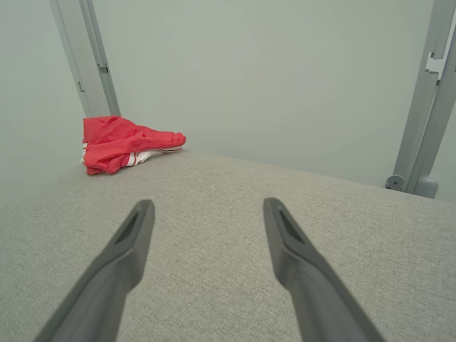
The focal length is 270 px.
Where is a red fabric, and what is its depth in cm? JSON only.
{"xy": [116, 138], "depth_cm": 55.2}
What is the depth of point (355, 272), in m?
0.248
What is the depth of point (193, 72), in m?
0.833
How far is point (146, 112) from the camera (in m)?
1.038
